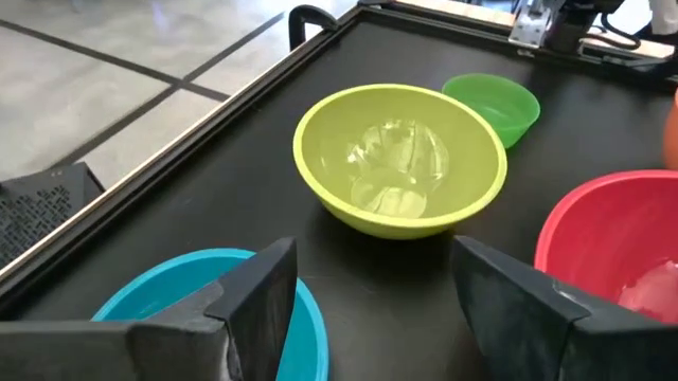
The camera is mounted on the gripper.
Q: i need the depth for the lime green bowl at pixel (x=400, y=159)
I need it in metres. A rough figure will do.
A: 0.39 metres
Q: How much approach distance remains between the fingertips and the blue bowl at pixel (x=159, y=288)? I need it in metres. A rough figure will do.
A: 0.11 metres
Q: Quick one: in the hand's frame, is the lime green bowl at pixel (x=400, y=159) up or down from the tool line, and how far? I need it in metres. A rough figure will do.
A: Down 0.04 metres
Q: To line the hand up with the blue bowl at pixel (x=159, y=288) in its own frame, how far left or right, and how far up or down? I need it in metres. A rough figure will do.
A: Left 0.14 metres, down 0.09 metres
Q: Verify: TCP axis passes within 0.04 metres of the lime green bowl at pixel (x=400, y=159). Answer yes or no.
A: No
